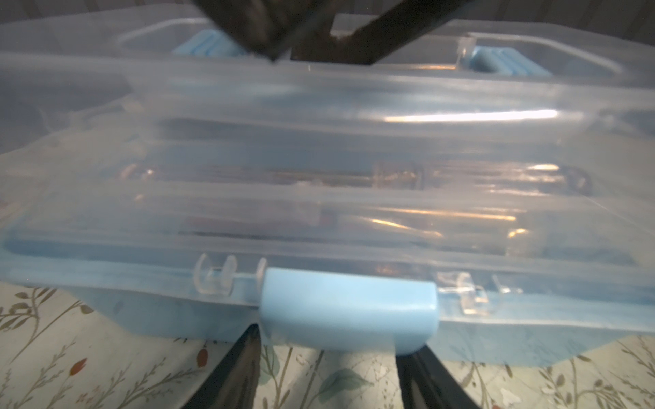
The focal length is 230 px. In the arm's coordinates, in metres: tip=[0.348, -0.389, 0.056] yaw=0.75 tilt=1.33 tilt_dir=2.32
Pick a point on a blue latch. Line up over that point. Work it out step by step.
Blue latch: at (349, 311)
Spot straight below the gripper: (326, 337)
Error right in the picture ≈ 0.006 m
Error up in the picture ≈ -0.008 m, ignoring height (the point only appears above the landing spot because of the viewpoint)
Picture right, in the arm's axes = (cos(yaw), sin(yaw)) = (cos(0.75), sin(0.75)) = (0.732, 0.682)
Picture up, in the arm's axes = (-sin(yaw), cos(yaw)) = (-0.682, 0.732)
Move = error right · picture right + error up · picture up = 0.006 · (0.732, 0.682) + (-0.008) · (-0.682, 0.732) = (0.010, -0.002) m
New position = tip + move = (0.348, -0.389) + (0.010, -0.002) = (0.358, -0.391) m
Distance to move = √(0.010² + (-0.002)²) = 0.010 m
Lined up to begin with (within 0.02 m)? 0.010 < 0.02, so yes
